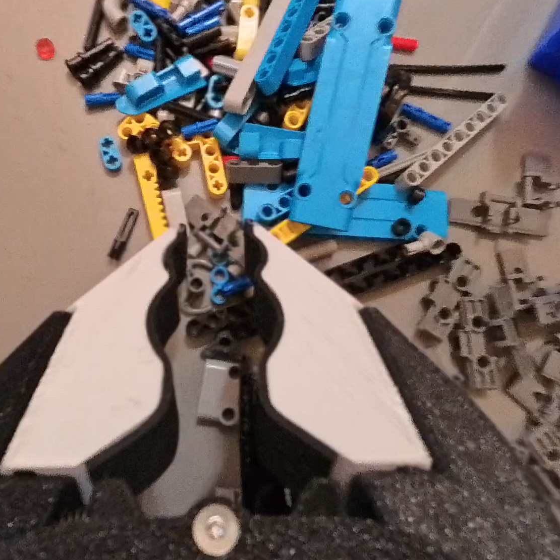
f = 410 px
What's the straight distance from the long light-blue panel located at (345, 110) over to pixel (424, 318)? Give it in mm. Digits only.
Answer: 90
does pixel (430, 254) sit closer to the lens than the long light-blue panel located at (345, 110) does
True or false?
Answer: False
What's the depth of pixel (470, 454) in this frame? Give it in mm. Digits only.
Answer: 70
